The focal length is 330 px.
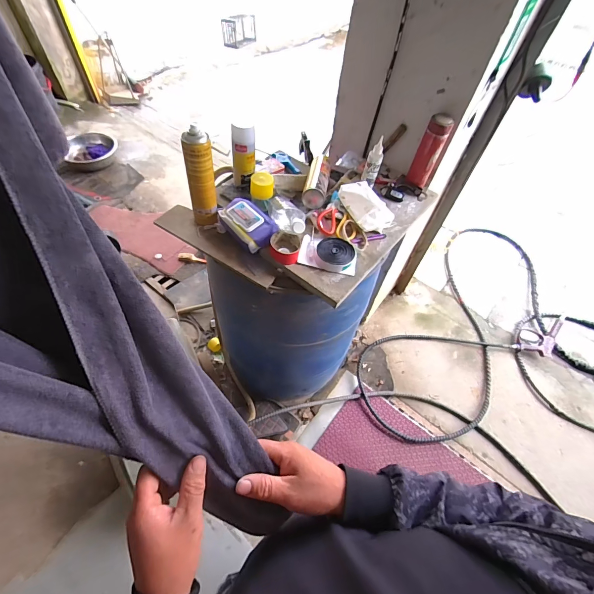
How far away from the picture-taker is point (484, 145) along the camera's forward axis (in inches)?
46.69

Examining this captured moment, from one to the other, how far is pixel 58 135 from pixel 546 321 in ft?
7.891

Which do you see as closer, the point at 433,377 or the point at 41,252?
the point at 41,252

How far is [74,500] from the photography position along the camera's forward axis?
4.393 ft

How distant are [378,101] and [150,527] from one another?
1130mm

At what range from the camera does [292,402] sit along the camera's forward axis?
5.329 feet

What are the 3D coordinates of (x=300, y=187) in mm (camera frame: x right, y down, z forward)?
(11, -333, 993)

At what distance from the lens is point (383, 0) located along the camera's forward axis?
0.812 meters

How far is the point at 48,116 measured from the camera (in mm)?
476

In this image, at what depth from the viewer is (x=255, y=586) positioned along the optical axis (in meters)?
0.327

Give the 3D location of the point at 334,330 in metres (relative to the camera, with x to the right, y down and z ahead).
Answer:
(0.116, 0.105, 1.015)

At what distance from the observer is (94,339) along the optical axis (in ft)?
1.109

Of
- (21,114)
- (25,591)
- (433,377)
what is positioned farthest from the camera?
(433,377)

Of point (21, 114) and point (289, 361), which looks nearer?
point (21, 114)

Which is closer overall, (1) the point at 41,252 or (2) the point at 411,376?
(1) the point at 41,252

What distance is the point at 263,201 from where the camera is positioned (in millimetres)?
951

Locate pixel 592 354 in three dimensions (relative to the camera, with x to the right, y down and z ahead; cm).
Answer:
(167.9, 32.8, 186.1)

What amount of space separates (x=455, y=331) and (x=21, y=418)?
1.990 m

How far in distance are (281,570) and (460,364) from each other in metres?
1.714

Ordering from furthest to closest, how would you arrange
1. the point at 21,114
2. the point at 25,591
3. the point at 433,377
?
the point at 433,377, the point at 25,591, the point at 21,114

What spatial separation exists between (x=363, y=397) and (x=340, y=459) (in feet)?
1.015

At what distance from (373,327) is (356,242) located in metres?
1.080

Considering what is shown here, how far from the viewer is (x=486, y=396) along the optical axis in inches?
65.61
